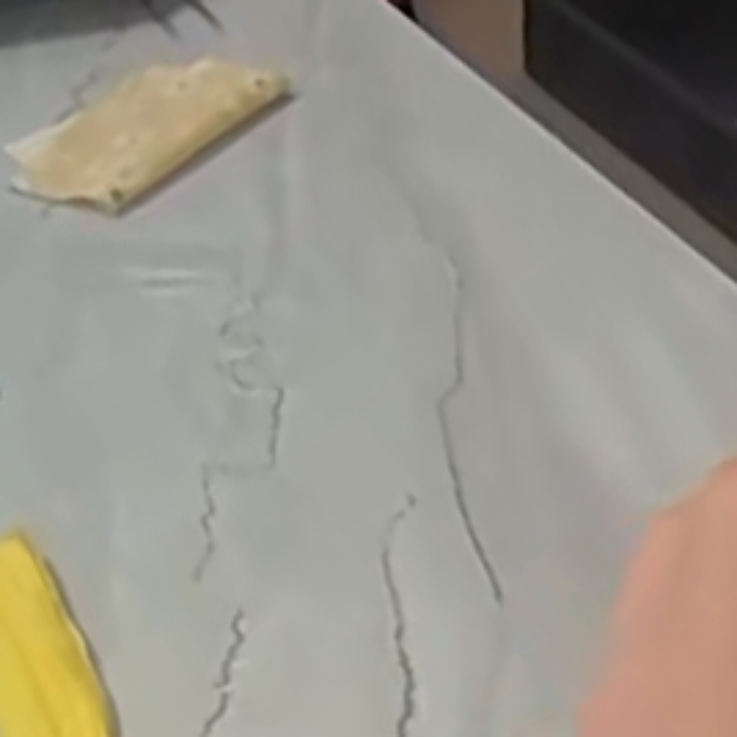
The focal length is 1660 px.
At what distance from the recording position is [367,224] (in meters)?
0.373

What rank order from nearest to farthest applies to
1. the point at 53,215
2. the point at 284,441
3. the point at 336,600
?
1. the point at 336,600
2. the point at 284,441
3. the point at 53,215

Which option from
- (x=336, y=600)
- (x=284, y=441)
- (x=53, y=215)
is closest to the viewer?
(x=336, y=600)

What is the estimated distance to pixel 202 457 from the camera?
0.303 metres

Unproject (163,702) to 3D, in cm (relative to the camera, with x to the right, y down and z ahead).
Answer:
(-3.2, 5.2, 25.6)

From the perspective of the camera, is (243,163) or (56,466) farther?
(243,163)

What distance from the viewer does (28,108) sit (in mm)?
417

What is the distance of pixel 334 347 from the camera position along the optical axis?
33.6cm

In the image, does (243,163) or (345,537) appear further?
(243,163)

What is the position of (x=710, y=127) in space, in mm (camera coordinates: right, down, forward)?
(409, -289, 2017)

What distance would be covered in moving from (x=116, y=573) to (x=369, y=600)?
4.3cm

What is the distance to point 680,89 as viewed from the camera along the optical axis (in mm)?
2092

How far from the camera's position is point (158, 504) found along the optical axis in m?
0.292

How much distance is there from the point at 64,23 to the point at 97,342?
0.148 metres

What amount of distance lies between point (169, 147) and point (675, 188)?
158.1cm

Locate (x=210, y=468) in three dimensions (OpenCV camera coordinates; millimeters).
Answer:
(-29, 18, 301)

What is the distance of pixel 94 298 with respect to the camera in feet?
1.139

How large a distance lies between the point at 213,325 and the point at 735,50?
1.921 meters

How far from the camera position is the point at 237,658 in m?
0.265

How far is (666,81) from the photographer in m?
2.107

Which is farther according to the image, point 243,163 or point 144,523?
point 243,163

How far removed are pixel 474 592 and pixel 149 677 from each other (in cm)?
5.7
